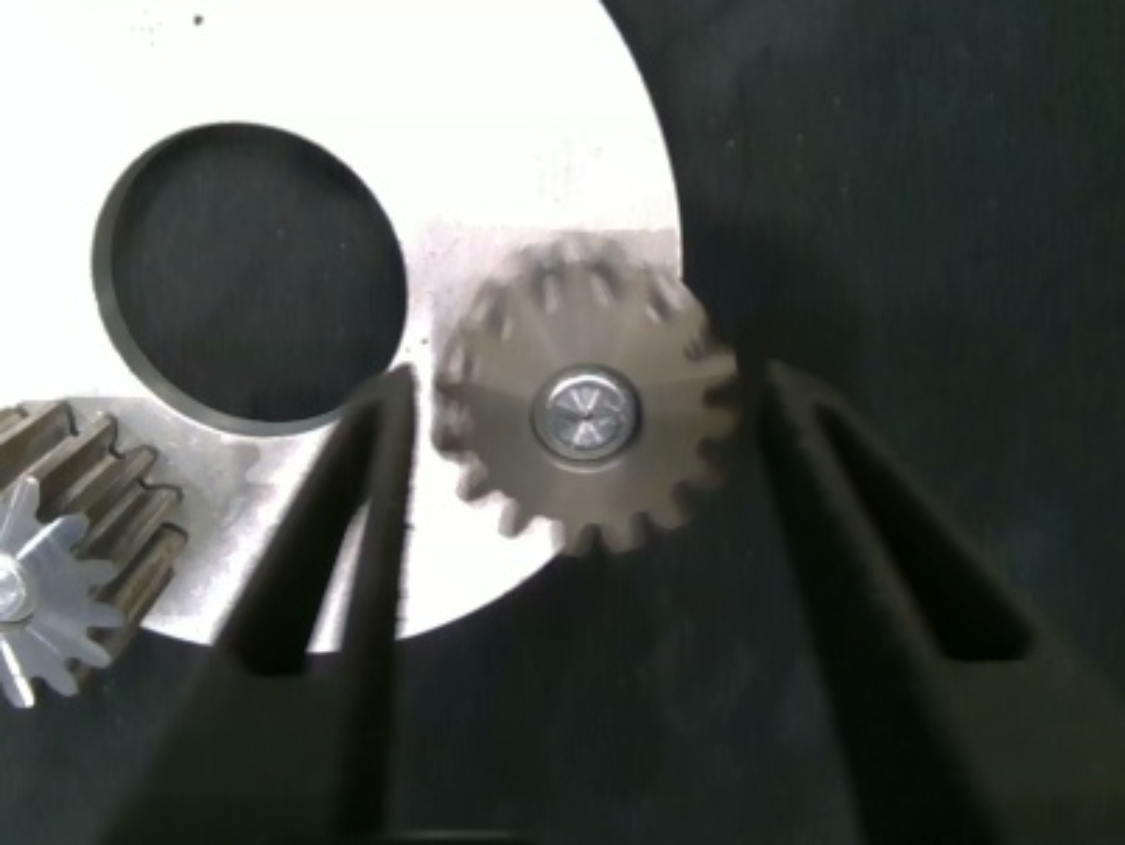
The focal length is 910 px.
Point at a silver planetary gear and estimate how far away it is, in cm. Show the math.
Location: (586, 423)
Opposite edges: (453, 338), (721, 472)
Span in pixels = √((721 - 453)² + (472 - 338)²) = 300 px
True span ≈ 4.0 cm
Depth = focal length × true span / span in pixels = 910 × 4.0 / 300 = 12.1 cm
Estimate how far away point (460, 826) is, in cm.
19.2
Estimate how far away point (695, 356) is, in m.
0.117
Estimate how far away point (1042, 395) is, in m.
0.156
